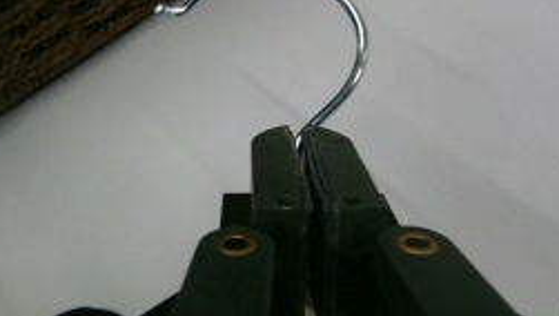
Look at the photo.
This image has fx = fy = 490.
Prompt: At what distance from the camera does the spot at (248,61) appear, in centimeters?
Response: 19.0 centimeters

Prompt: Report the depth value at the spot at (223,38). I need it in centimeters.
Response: 19.9 centimeters

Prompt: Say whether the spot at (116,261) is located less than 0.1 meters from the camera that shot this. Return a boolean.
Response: False

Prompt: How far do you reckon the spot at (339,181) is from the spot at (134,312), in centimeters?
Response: 9.0 centimeters

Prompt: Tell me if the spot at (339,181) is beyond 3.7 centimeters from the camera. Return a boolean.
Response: True

